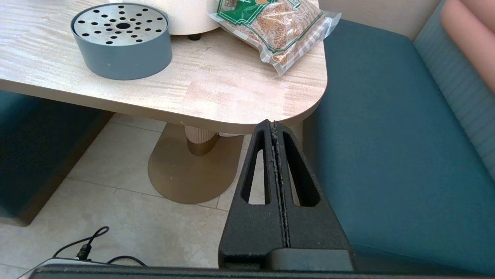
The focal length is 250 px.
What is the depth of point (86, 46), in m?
0.306
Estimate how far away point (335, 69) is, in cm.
95.8
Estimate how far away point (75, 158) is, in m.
0.996
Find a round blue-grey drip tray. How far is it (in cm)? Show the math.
Location: (119, 29)
Edge pixels: (78, 46), (169, 36)
Span in pixels = sqrt((169 - 78)^2 + (46 - 36)^2) = 92 px
Physical span: about 11.3 cm
Distance from the camera = focal length * physical span / span in pixels = 250 * 11.3 / 92 = 30.7 cm
